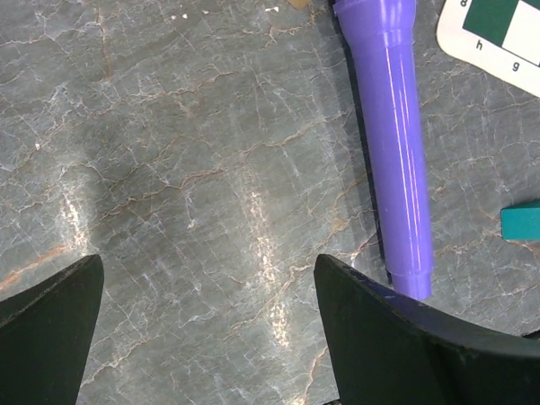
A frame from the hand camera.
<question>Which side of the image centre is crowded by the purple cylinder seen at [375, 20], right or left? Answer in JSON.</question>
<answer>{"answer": "right"}</answer>
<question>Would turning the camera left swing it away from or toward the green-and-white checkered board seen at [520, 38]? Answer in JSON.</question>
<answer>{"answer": "away from"}</answer>
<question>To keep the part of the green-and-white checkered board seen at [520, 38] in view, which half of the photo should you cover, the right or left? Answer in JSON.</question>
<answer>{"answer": "left"}</answer>
